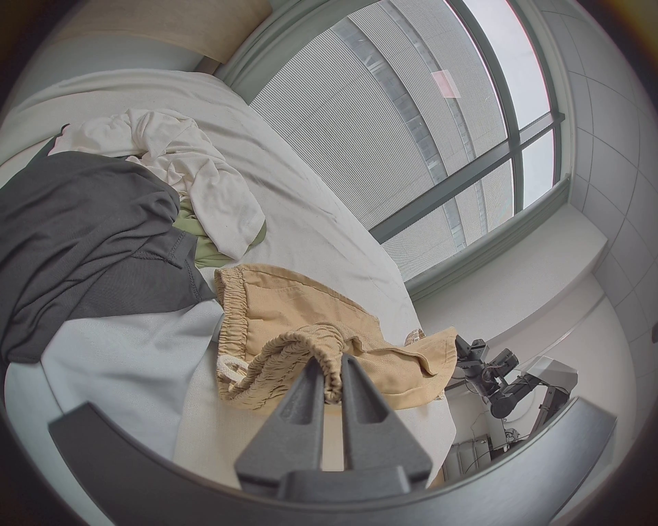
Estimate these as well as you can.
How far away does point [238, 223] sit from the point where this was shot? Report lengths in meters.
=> It's 0.253 m away.
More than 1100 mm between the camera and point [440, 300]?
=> Yes
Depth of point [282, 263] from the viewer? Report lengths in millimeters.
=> About 327 mm from the camera.
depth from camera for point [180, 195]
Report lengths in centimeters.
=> 17.9 cm or so.
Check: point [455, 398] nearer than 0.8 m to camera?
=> No
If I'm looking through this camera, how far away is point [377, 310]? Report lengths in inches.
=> Around 23.2 in.
